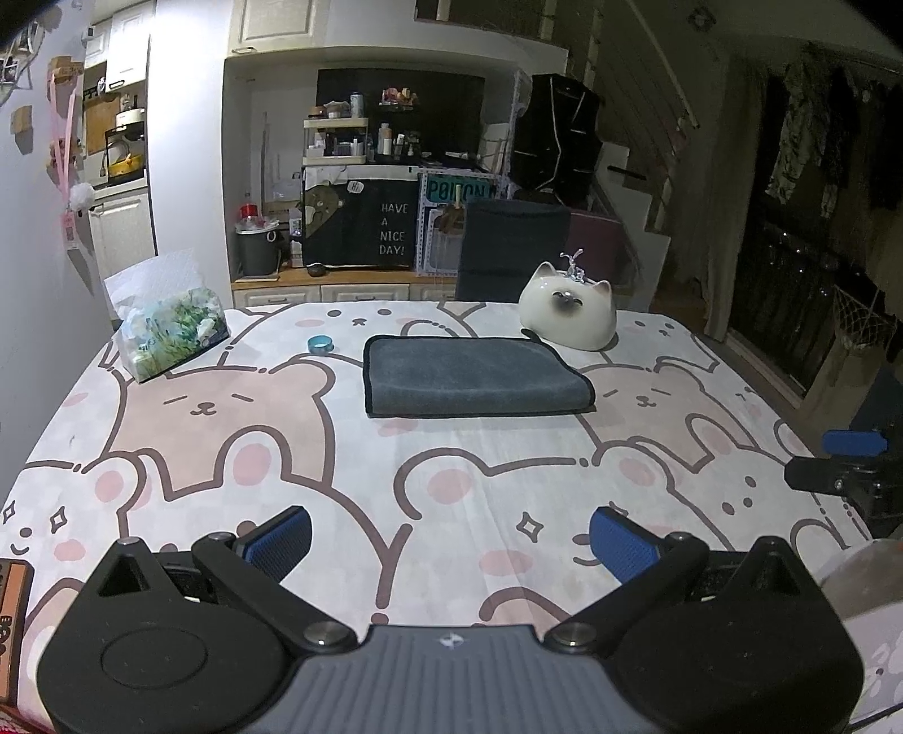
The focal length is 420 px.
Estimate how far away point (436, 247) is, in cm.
215.1
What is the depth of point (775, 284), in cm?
226.0
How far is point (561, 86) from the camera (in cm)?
159.6
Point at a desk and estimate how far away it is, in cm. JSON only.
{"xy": [395, 468], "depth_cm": 44.2}
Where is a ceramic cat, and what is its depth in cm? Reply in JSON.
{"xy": [568, 314], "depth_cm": 66.6}
